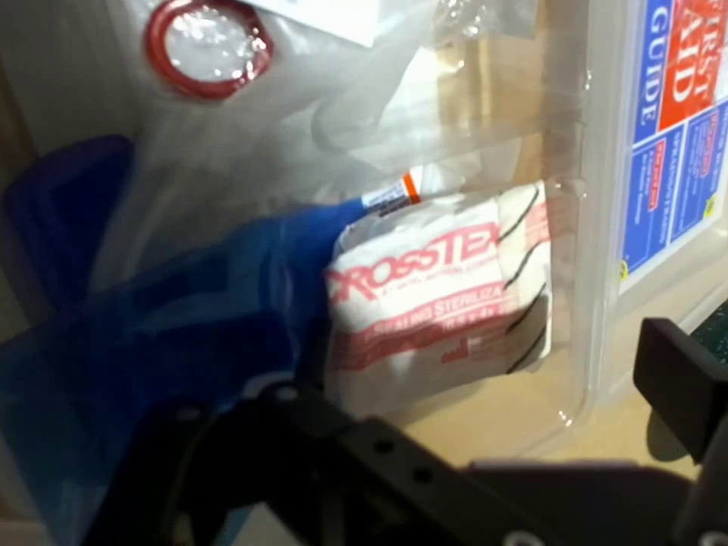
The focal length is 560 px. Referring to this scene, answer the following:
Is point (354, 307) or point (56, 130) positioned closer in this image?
point (56, 130)

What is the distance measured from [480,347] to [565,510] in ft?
0.326

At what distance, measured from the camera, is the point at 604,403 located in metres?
0.321

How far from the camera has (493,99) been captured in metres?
0.195

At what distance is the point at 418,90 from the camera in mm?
179

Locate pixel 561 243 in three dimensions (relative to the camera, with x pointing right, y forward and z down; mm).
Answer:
(76, 211, -11)

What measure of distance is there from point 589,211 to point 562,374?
0.072m

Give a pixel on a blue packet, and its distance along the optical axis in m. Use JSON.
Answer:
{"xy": [193, 303], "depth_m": 0.141}

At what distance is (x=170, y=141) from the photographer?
144 mm

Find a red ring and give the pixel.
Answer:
(208,48)

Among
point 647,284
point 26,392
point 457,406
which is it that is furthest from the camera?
point 647,284

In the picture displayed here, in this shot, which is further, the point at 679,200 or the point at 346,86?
the point at 679,200

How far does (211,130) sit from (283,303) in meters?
0.051

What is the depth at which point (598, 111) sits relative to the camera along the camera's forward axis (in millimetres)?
192

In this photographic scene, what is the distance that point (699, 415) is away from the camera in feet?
0.416

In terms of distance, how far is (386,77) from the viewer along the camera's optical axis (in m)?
0.168

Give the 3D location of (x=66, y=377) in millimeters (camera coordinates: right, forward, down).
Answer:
(-66, 126, 23)

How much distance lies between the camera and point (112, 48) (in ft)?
0.438

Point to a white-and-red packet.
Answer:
(436, 296)

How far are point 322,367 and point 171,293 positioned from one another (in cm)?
4.2
